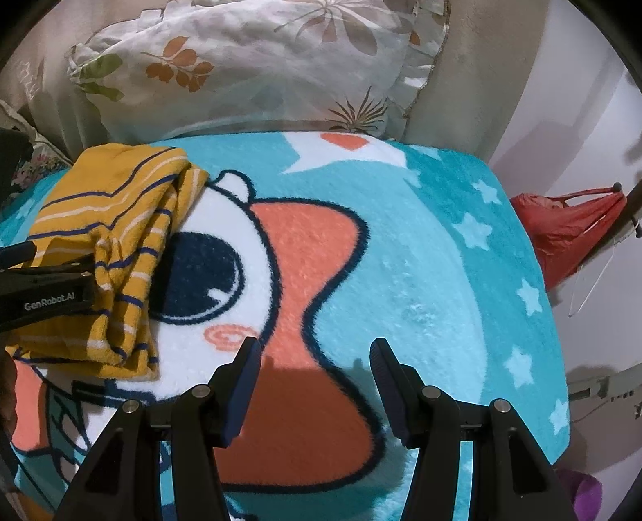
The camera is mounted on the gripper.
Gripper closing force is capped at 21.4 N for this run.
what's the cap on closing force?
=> 21.4 N
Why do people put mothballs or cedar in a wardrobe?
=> To keep moths off clothes
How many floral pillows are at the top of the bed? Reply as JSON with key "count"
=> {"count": 1}
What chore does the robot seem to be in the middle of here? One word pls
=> Folding
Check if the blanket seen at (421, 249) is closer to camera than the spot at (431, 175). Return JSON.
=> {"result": true}
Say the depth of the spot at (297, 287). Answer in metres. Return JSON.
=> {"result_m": 0.197}
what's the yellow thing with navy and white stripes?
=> It's a piece of striped fabric, folded up into a bundle.
